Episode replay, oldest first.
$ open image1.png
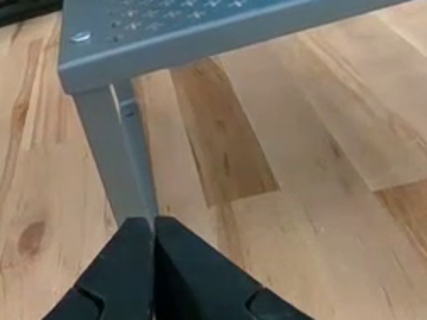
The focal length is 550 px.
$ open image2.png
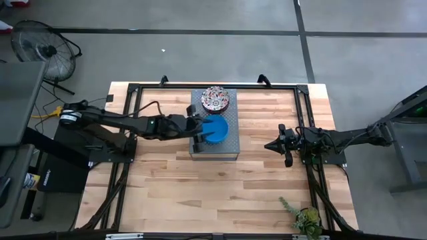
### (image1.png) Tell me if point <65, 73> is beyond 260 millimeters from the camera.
No.

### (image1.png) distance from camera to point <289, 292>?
274 millimeters.

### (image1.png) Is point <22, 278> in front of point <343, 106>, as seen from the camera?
Yes.

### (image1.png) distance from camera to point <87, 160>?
398 millimeters.

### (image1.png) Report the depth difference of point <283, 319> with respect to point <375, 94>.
-335 millimeters.

